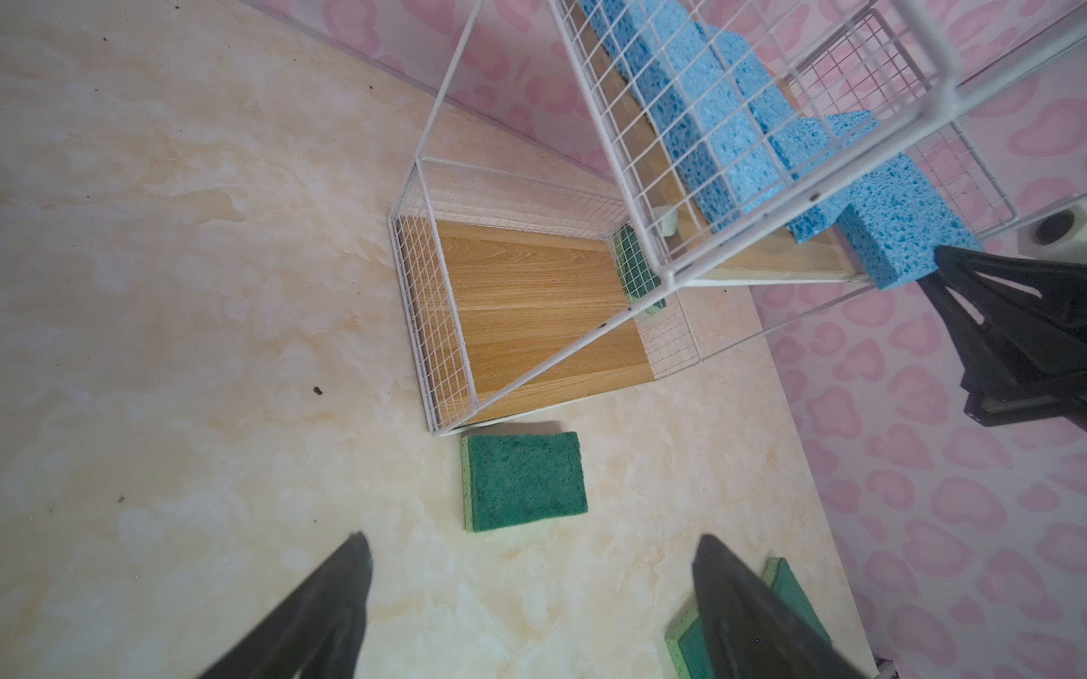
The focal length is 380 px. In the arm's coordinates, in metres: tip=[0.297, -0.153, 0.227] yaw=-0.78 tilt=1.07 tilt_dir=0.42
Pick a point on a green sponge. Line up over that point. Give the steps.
Green sponge: pixel (522, 477)
Going straight down, the gripper lands at: (351, 554)
Gap right in the image ≈ 0.121 m
Gap up in the image ≈ 0.055 m
Image right, in the arm's axes = (cos(yaw), sin(yaw)) = (cos(-0.78), sin(-0.78)) = (0.711, -0.703)
Image up, in the arm's axes = (-sin(yaw), cos(yaw)) = (0.703, 0.711)
Move = gap right * image right + gap up * image up = 0.121 * (0.711, -0.703) + 0.055 * (0.703, 0.711) = (0.125, -0.046) m
New position = tip + move = (0.297, -0.153) + (0.125, -0.046) = (0.422, -0.199) m
Length of the move = sqrt(0.125^2 + (-0.046)^2) = 0.133 m
Lined up before moving (within 0.02 m)? 0.133 >= 0.02, so no
